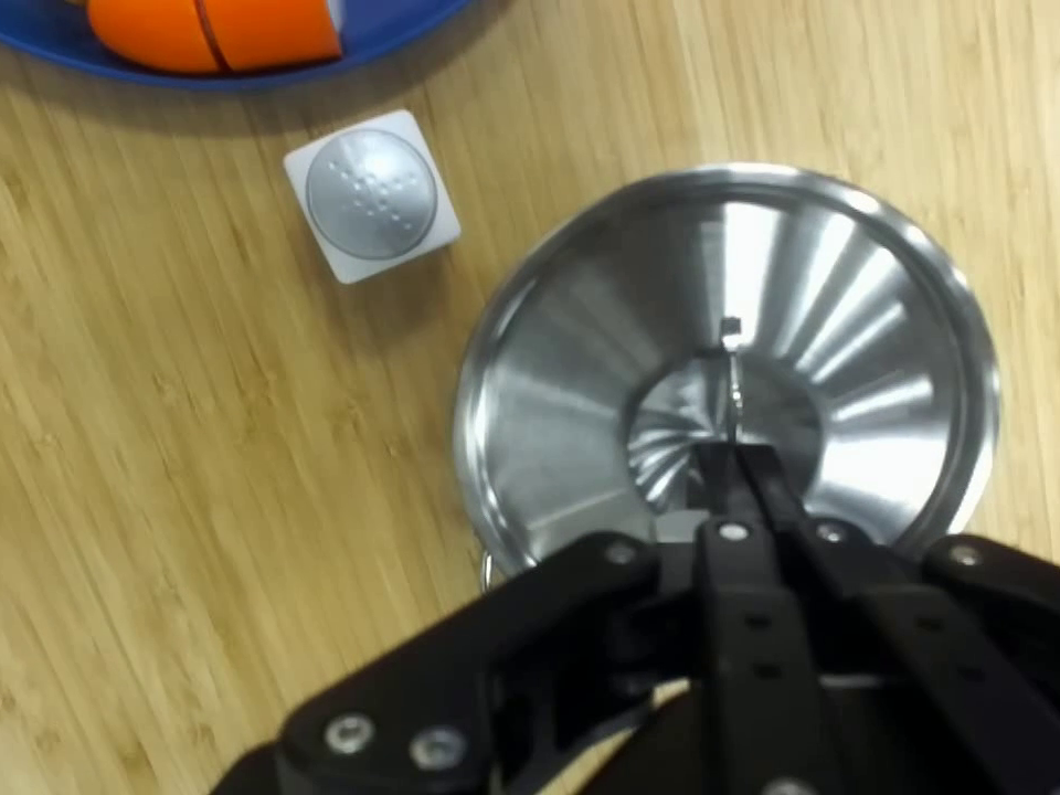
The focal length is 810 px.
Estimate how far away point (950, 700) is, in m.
0.084
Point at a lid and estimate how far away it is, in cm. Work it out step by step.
Pixel: (573, 375)
Edge pixels: (459, 381), (992, 344)
Size in pixels = √((992 − 459)² + (381 − 344)²) = 534 px
Actual size ≈ 11.5 cm
Depth = focal length × actual size / size in pixels = 810 × 11.5 / 534 = 17.4 cm
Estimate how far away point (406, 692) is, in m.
0.091
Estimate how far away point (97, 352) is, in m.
0.256
